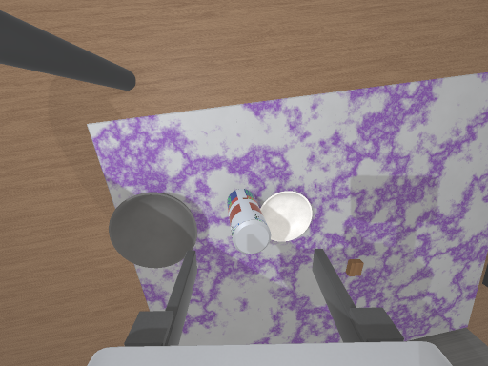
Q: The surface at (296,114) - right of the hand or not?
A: yes
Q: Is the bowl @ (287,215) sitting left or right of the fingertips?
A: right
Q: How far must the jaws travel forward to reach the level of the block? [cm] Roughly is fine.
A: 26 centimeters
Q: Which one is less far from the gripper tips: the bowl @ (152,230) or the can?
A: the can
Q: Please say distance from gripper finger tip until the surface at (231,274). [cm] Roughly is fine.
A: 34 centimeters
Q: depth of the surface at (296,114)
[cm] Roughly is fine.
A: 39 centimeters
